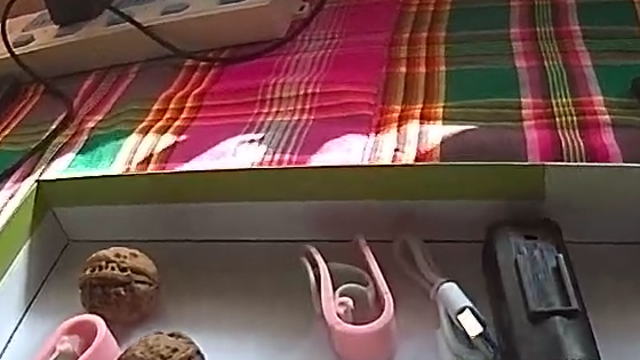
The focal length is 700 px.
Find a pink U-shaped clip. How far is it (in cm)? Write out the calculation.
Position in the image: (356, 295)
Edge pixels: (321, 315), (390, 290)
Span in the image = √((390 - 321)² + (315 - 290)²) = 73 px
Actual span ≈ 2.3 cm
Distance = focal length × actual span / span in the image = 700 × 2.3 / 73 = 22.1 cm
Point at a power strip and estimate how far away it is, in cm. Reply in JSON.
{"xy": [241, 7], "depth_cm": 39.2}
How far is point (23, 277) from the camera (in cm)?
25.4
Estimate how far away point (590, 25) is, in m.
0.373
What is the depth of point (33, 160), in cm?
35.0
